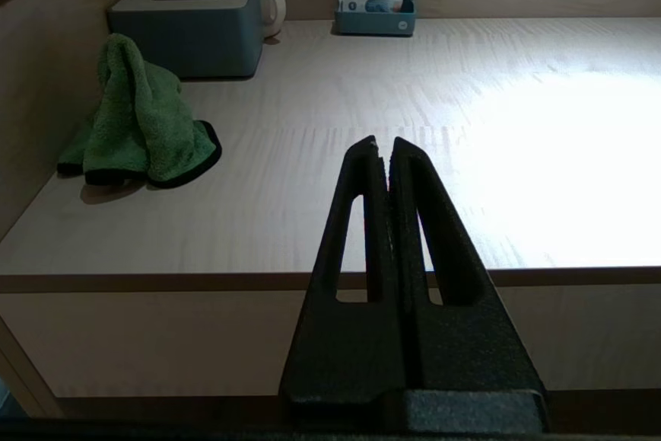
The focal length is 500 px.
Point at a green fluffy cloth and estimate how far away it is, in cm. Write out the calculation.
Pixel: (141, 141)
Edge pixels: (99, 107), (220, 154)
Apparent span = sqrt((220 - 99)^2 + (154 - 107)^2) = 130 px
Real span: about 11.3 cm
Distance = focal length * real span / apparent span = 500 * 11.3 / 130 = 43.5 cm
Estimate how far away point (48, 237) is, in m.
0.393
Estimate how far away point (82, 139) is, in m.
0.477
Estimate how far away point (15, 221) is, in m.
0.406
